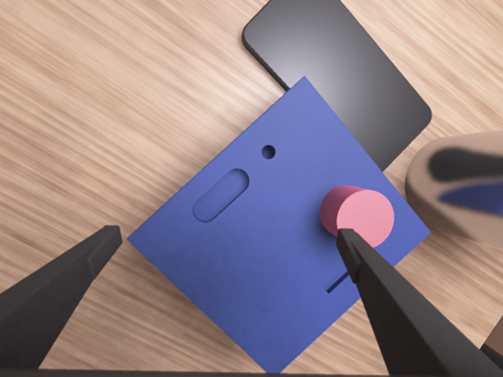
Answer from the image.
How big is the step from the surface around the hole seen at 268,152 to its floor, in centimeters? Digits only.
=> 1.2
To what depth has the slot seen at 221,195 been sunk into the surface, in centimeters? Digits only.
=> 0.6
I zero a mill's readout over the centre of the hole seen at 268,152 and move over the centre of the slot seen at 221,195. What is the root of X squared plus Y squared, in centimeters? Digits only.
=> 3.9
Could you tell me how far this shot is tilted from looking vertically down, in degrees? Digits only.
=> 9
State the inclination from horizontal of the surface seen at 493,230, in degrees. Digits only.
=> 89
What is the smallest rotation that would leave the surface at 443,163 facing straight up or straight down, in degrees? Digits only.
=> 88
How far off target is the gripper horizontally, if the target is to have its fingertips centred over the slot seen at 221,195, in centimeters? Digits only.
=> 0.7
